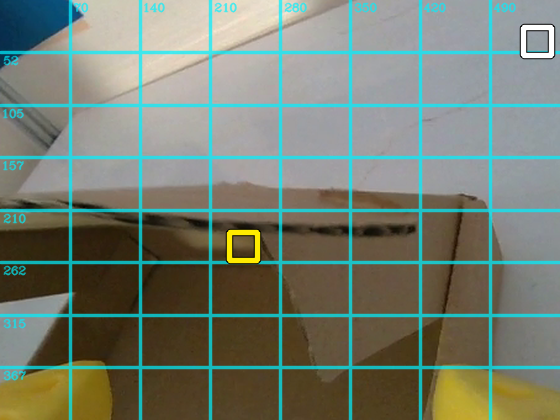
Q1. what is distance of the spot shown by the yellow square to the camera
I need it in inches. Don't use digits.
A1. Thirteen inches.

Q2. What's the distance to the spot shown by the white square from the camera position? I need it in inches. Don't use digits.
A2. Thirteen inches.

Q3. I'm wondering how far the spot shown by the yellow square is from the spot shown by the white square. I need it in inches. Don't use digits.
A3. Ten inches.

